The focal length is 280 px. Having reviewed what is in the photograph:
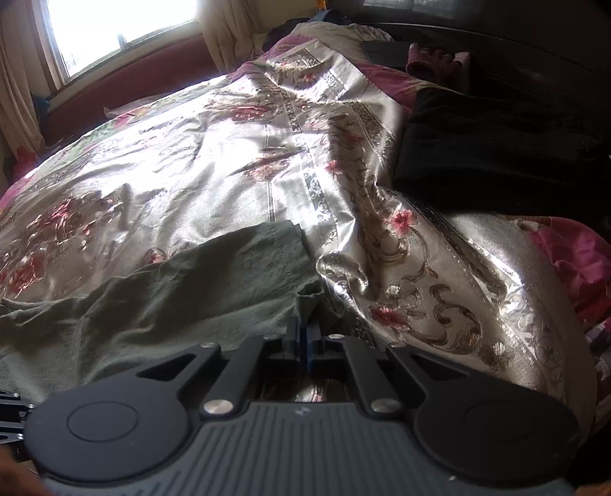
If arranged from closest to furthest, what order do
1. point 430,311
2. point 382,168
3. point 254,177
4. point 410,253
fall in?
point 430,311 < point 410,253 < point 382,168 < point 254,177

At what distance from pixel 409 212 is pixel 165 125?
0.694 metres

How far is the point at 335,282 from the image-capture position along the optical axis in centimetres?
19.6

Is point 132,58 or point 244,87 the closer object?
point 244,87

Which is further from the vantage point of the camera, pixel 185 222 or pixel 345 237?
pixel 185 222

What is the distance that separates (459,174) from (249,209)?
0.223 metres

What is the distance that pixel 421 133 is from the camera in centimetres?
30.5

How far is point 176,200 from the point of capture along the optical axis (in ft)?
1.188

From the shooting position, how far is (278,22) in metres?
1.632

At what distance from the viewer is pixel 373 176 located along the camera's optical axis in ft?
0.940

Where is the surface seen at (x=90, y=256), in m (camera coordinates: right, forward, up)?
(-0.293, 0.317, -0.001)

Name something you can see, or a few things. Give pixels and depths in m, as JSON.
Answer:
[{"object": "shiny gold floral satin bedspread", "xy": [237, 160], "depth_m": 0.406}, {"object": "folded black cloth", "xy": [497, 153], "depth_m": 0.234}]

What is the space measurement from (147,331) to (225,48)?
221.5cm

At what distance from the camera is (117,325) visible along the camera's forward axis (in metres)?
0.201

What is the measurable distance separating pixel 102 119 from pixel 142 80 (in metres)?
0.438

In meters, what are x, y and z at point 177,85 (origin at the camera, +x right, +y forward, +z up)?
(-0.938, 1.733, 1.296)

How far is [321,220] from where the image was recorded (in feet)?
0.835

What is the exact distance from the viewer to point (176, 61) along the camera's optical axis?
1629 millimetres
